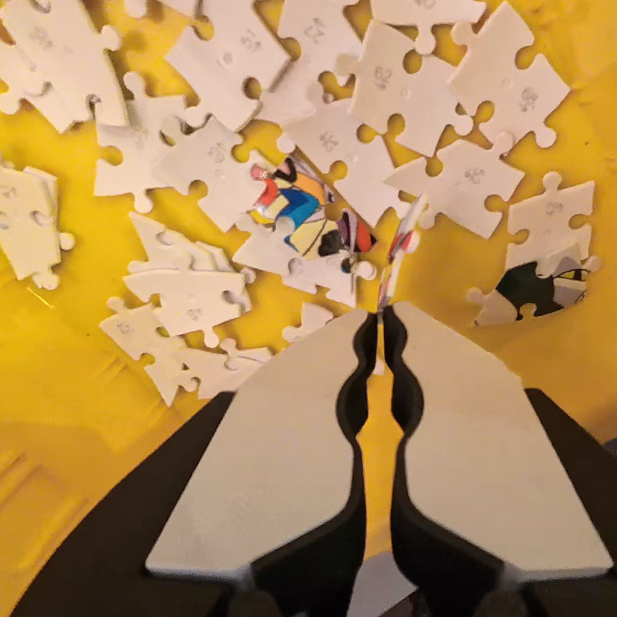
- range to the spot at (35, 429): 0.16 meters.
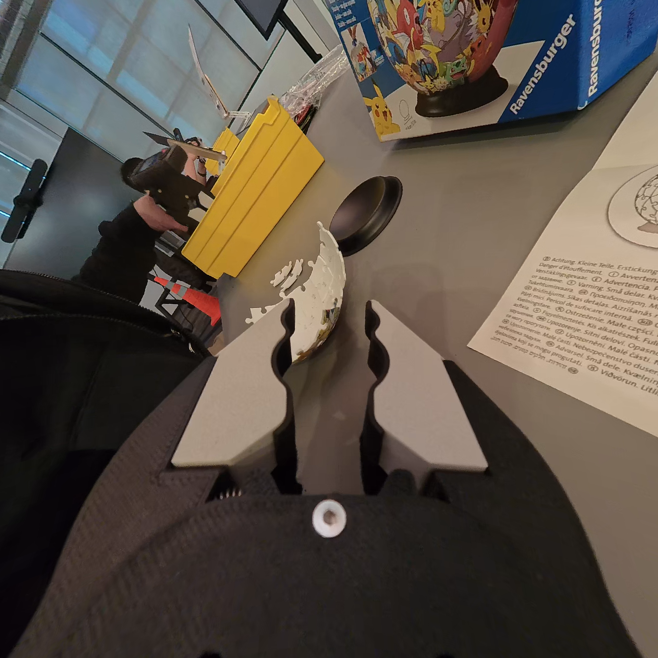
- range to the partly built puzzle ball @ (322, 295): 0.25 meters.
